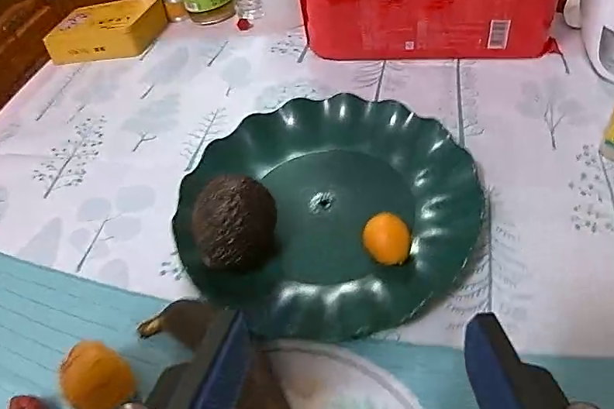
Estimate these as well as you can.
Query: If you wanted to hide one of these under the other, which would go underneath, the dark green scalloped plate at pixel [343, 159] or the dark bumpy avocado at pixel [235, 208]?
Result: the dark bumpy avocado
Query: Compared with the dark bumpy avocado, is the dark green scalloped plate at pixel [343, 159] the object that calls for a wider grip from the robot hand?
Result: yes
